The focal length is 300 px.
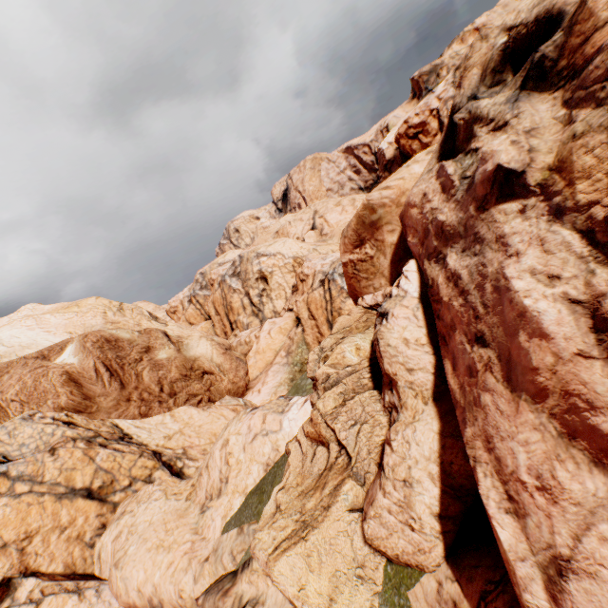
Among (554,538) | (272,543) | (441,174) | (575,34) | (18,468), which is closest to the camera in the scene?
(554,538)

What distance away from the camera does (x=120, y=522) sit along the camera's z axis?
12891 mm

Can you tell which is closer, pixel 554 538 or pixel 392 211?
pixel 554 538

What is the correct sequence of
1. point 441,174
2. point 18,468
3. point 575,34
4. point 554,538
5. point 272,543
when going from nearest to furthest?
point 554,538, point 575,34, point 441,174, point 272,543, point 18,468

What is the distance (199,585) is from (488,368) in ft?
35.7

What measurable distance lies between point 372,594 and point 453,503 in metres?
2.41

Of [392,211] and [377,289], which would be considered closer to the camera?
[392,211]

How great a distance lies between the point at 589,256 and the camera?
297 centimetres

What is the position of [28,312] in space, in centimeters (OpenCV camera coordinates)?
(-2929, 86, 3238)

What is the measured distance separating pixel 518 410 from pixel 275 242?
155 ft

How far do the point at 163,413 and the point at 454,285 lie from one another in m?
22.7

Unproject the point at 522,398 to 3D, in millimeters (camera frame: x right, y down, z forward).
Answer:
(2307, 1000, 3217)

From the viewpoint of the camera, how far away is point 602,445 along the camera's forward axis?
261 cm

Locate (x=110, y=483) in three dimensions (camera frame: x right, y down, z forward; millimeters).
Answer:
(-9489, 8790, 14922)

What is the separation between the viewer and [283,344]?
3183 centimetres

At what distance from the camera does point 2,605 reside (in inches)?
422

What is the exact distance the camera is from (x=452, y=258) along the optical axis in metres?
4.92

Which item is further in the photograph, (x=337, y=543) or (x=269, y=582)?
(x=269, y=582)

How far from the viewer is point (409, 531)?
4.94 m

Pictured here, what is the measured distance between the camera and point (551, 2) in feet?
15.2

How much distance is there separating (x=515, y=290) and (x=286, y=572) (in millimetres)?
7132

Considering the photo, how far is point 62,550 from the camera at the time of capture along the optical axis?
12.4 metres

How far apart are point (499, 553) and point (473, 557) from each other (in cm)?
37
